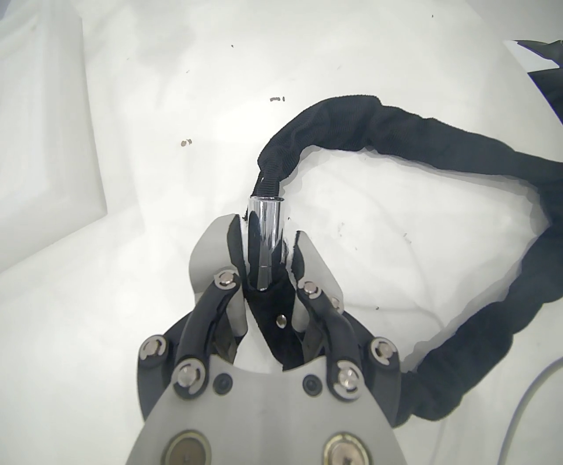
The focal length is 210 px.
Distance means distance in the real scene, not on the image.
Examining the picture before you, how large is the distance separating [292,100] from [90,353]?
0.796 feet

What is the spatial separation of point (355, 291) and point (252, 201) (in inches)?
3.34

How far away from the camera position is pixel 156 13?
0.210 metres

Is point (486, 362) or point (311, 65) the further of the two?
point (311, 65)

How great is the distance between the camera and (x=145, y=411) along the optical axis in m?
0.056

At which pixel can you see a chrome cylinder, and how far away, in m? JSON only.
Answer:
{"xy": [266, 215], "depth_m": 0.103}

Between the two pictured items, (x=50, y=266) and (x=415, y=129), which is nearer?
(x=415, y=129)

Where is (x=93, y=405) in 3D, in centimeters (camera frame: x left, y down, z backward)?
(12.4, 11.9, -13.5)

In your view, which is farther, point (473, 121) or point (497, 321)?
point (473, 121)

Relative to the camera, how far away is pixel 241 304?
86mm

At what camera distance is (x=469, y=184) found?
134 millimetres

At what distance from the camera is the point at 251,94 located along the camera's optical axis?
0.169 metres

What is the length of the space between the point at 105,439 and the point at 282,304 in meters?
0.160

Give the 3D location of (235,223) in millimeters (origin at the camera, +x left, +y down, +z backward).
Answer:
(18, -7, -112)

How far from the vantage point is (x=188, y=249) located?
14.9cm

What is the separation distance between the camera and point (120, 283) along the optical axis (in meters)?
0.150

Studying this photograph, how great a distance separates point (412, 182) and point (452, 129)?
0.127 ft

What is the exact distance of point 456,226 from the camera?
0.427 feet
